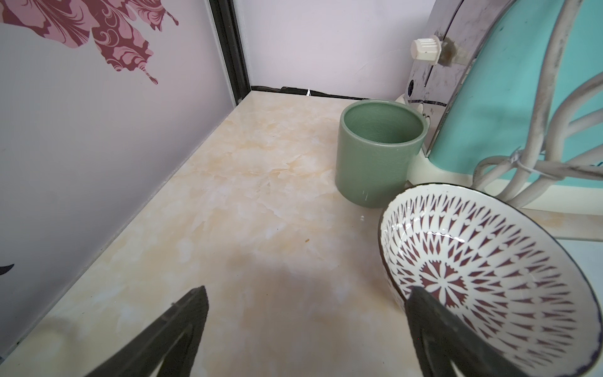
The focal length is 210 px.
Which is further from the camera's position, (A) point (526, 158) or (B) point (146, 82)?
(B) point (146, 82)

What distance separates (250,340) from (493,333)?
15.7cm

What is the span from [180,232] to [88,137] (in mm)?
149

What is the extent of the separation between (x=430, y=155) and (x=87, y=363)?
31.6cm

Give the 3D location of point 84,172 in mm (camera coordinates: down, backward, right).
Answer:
(-9, -233, -243)

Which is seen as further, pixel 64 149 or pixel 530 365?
pixel 64 149

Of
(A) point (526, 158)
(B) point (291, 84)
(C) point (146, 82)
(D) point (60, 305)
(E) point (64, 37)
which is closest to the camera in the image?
(A) point (526, 158)

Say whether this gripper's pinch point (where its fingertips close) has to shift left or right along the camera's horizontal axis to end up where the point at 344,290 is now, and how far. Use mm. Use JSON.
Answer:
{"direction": "right", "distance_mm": 33}

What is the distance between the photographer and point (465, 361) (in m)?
0.06

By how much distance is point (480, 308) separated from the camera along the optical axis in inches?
5.58

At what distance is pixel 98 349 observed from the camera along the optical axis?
152mm

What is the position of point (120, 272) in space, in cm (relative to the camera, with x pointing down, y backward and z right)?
(7.6, -18.9, -16.4)

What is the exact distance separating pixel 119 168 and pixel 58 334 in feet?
0.56

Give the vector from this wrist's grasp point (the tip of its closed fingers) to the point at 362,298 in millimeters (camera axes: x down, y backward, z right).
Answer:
(37, -73, 47)

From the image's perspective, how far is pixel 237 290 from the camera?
0.576ft

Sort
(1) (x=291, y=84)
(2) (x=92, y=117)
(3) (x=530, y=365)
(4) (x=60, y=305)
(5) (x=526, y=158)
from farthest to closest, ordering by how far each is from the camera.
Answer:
1. (1) (x=291, y=84)
2. (2) (x=92, y=117)
3. (4) (x=60, y=305)
4. (5) (x=526, y=158)
5. (3) (x=530, y=365)

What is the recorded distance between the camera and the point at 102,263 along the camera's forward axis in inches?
7.67

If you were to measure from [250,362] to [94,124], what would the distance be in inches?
11.14

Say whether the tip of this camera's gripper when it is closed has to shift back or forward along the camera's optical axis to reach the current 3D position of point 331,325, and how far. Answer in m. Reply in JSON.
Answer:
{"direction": "forward", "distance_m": 0.062}

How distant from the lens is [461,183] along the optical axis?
202 mm

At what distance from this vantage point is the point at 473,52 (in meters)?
0.16

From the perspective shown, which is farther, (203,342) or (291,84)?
(291,84)

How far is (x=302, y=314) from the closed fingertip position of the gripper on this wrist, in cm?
8.1

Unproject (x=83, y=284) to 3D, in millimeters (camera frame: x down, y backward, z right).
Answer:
(83, -183, -191)

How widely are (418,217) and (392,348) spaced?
3.60 inches

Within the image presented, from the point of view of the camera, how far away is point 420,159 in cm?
21.7

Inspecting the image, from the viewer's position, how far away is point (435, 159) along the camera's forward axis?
0.677ft
